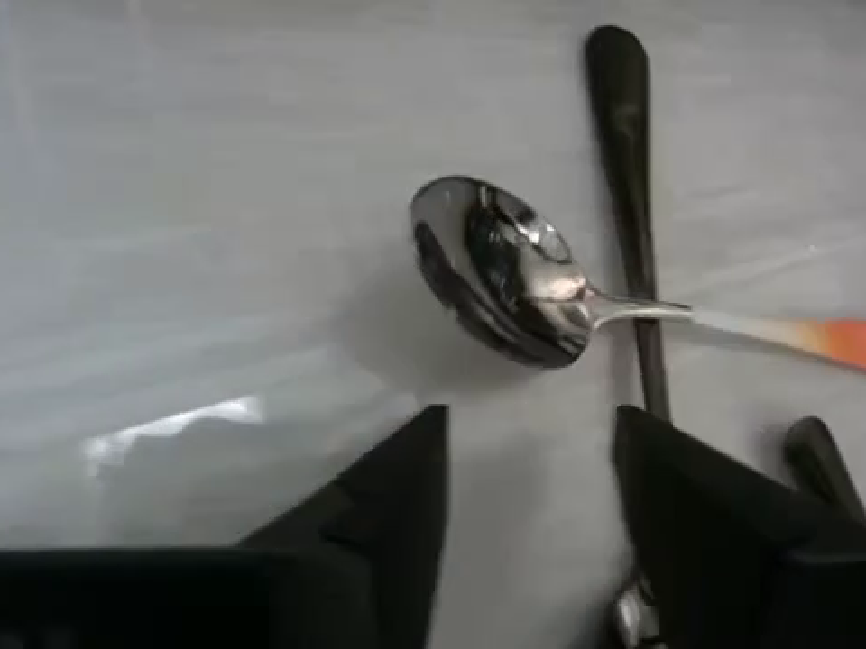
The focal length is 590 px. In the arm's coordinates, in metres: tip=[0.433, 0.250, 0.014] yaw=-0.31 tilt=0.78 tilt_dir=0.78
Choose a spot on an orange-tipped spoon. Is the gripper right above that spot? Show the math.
Orange-tipped spoon: at (524, 287)
Where the gripper would land: (508, 438)
Gap right in the picture: about -0.011 m (measured parallel to the ground, though from here the point appears right of the landing spot)
Gap up in the picture: about 0.019 m
Picture right, in the arm's axes = (cos(yaw), sin(yaw)) = (cos(-0.31), sin(-0.31)) = (0.952, -0.305)
Picture up, in the arm's axes = (-sin(yaw), cos(yaw)) = (0.305, 0.952)
Move = gap right * picture right + gap up * picture up = -0.011 * (0.952, -0.305) + 0.019 * (0.305, 0.952) = (-0.005, 0.021) m
Target = tip + move = (0.433, 0.250) + (-0.005, 0.021) = (0.428, 0.271) m
Length of the move = sqrt((-0.005)^2 + 0.021^2) = 0.022 m
Lined up (within 0.02 m)? 0.022 >= 0.02, so no
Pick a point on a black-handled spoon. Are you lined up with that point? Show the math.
Black-handled spoon: at (626, 181)
Where the gripper would land: (508, 438)
Gap right in the picture: about 0.031 m
Gap up in the picture: about 0.064 m
Picture right, in the arm's axes = (cos(yaw), sin(yaw)) = (cos(-0.31), sin(-0.31)) = (0.952, -0.305)
Picture up, in the arm's axes = (-sin(yaw), cos(yaw)) = (0.305, 0.952)
Move = gap right * picture right + gap up * picture up = 0.031 * (0.952, -0.305) + 0.064 * (0.305, 0.952) = (0.049, 0.051) m
Target = tip + move = (0.433, 0.250) + (0.049, 0.051) = (0.482, 0.301) m
Length of the move = sqrt(0.049^2 + 0.051^2) = 0.071 m
Lined up (within 0.02 m)? 0.071 >= 0.02, so no
